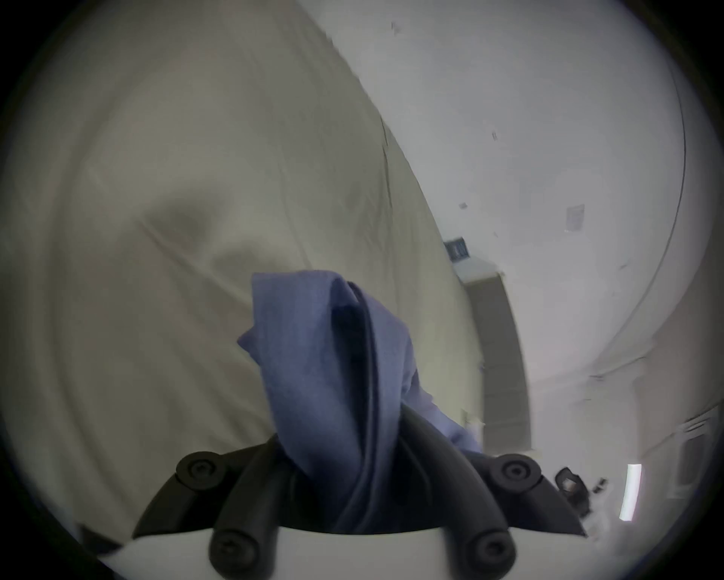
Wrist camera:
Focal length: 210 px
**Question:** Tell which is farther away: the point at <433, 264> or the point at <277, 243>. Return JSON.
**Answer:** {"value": "point at <433, 264>"}

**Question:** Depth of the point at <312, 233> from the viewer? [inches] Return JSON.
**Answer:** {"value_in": 6.9}

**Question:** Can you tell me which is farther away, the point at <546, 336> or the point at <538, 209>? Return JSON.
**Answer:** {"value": "point at <546, 336>"}

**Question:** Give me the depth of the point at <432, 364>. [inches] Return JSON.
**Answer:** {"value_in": 14.1}

